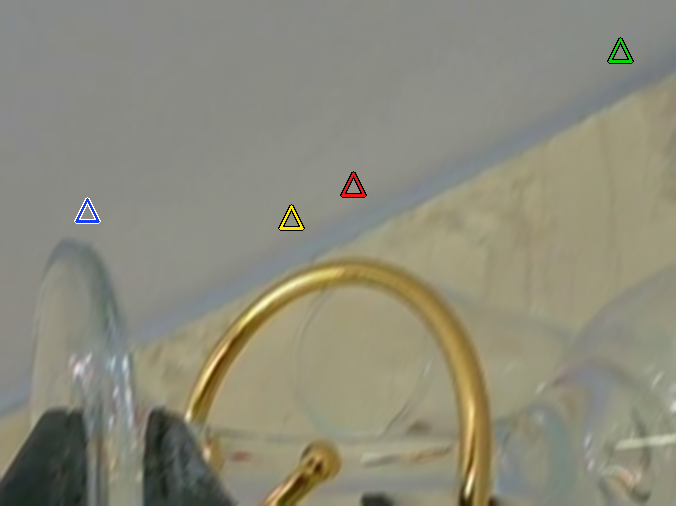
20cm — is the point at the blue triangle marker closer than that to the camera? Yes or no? no
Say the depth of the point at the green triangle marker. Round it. The camera depth at the point at the green triangle marker is 51cm.
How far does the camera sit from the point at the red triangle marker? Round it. The picture puts the point at the red triangle marker at a depth of 58cm.
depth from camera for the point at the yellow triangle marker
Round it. Seen from the camera, the point at the yellow triangle marker lies at a depth of 61cm.
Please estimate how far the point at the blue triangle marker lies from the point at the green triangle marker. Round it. From the point at the blue triangle marker to the point at the green triangle marker it is 28cm.
